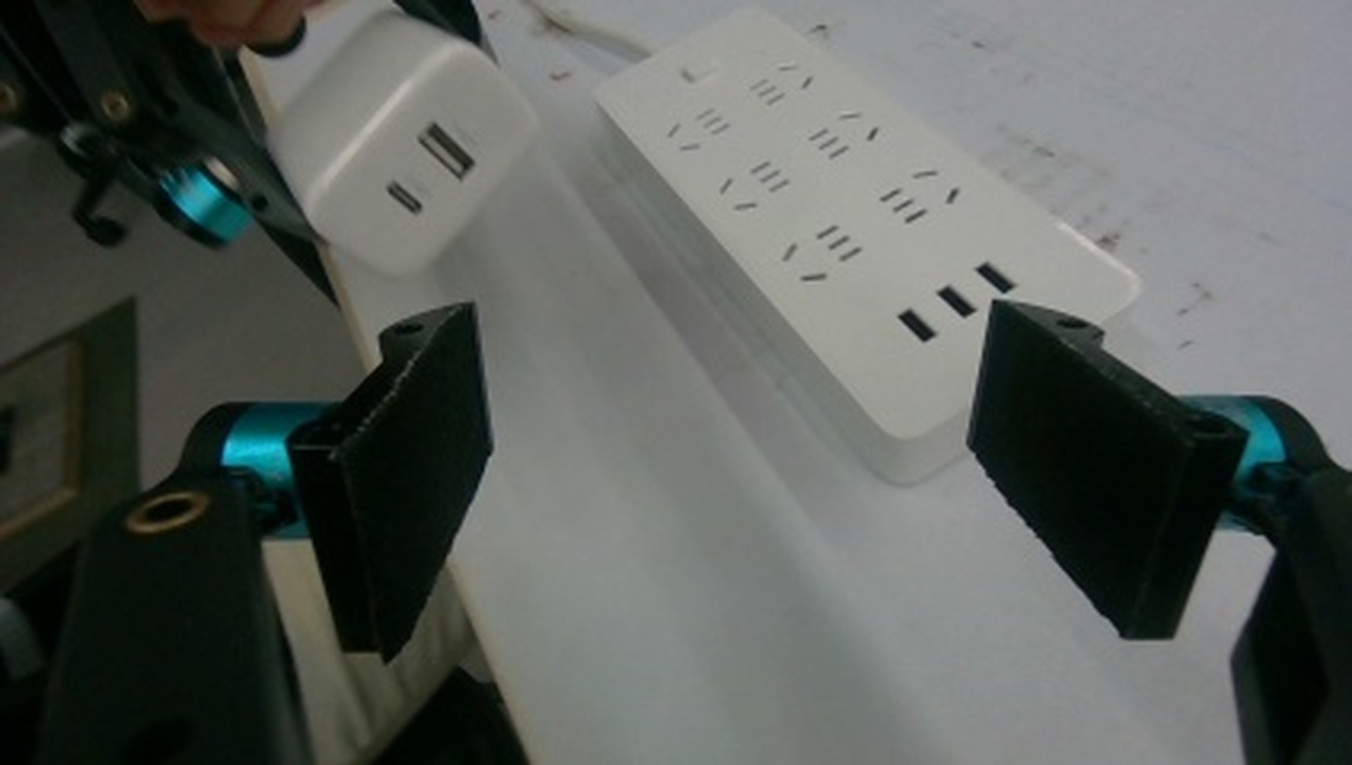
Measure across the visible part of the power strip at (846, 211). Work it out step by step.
Real size ≈ 9.3 cm
Opposite edges: (735, 319), (930, 131)
Size in the image = √((930 - 735)² + (319 - 131)²) = 271 px
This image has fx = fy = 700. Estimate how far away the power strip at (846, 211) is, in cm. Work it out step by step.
Depth = focal length · real size / size in the image = 700 · 9.3 / 271 = 24.0 cm
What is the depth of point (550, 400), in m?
0.253
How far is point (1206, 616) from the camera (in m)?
0.168
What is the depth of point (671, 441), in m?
0.232
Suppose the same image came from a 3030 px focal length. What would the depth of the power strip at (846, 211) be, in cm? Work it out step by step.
Depth = focal length · real size / size in the image = 3030 · 9.3 / 271 = 104.0 cm
